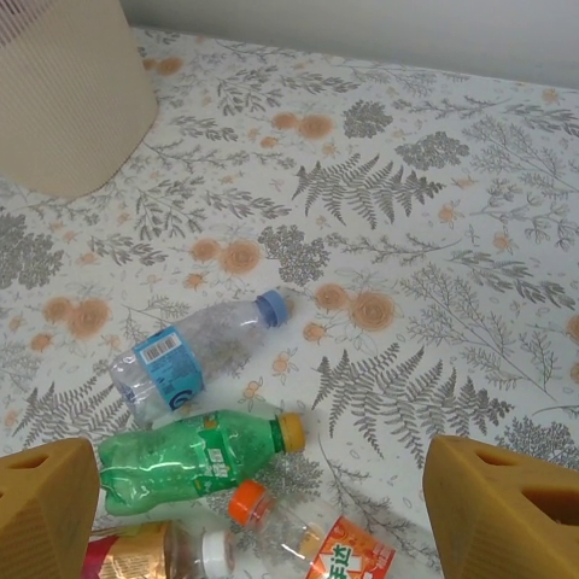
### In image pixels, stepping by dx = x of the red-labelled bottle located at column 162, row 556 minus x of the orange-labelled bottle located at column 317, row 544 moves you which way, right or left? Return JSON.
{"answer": "left"}

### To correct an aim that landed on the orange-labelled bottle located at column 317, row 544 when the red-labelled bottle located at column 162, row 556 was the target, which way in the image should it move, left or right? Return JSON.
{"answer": "left"}

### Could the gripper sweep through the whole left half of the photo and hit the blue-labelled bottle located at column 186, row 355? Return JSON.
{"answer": "yes"}

